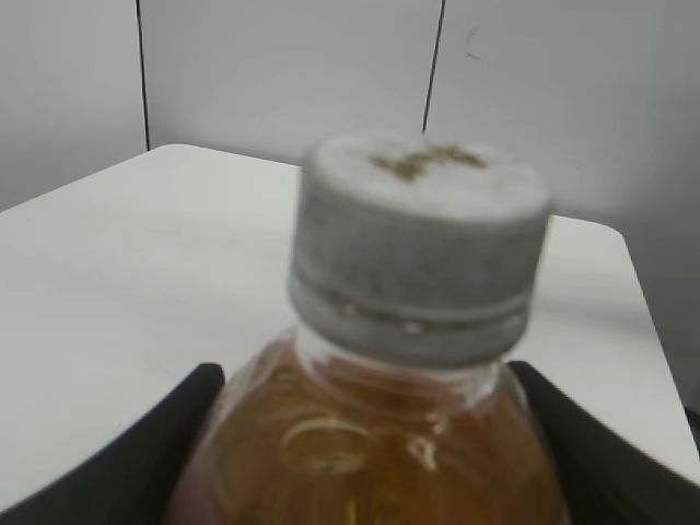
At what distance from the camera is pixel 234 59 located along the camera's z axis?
70.8cm

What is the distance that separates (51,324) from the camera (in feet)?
1.166

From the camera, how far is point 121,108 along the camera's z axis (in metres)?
0.740

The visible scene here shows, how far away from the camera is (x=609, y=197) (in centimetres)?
63.1

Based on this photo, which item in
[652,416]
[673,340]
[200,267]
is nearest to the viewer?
[652,416]

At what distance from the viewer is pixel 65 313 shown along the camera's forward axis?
1.208ft

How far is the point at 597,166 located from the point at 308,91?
0.361 metres

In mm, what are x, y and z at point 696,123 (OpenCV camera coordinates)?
(365, -128, 572)

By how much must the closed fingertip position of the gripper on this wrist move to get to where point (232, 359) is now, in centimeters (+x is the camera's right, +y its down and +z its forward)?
(-7.8, 3.8, 22.4)

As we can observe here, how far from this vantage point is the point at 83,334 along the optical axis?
1.152 feet

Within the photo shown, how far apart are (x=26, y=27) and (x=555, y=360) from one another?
2.001 feet

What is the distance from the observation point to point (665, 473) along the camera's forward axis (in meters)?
0.077

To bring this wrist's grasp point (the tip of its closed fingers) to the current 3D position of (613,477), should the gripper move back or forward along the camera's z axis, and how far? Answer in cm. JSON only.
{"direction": "back", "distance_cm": 4.4}

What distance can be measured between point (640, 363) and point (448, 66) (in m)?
0.393

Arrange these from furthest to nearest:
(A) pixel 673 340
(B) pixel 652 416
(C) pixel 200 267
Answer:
(A) pixel 673 340
(C) pixel 200 267
(B) pixel 652 416

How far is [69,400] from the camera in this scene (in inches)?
11.58

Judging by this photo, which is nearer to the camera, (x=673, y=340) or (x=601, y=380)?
(x=601, y=380)

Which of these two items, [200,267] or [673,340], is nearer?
[200,267]

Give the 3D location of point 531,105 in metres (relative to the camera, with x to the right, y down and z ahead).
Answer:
(0.207, -0.159, 0.618)

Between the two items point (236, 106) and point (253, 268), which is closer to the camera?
point (253, 268)

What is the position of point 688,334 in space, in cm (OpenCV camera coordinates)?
(41.5, 11.0, 66.6)

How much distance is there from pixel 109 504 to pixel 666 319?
73.3 centimetres

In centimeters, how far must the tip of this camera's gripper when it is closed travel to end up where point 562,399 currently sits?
4.2

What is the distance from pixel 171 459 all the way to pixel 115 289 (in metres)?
0.350

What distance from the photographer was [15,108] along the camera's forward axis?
59.0 cm

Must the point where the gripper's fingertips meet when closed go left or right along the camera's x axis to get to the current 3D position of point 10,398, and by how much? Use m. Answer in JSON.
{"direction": "left", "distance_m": 0.182}

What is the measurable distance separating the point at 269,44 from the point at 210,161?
16.7 cm
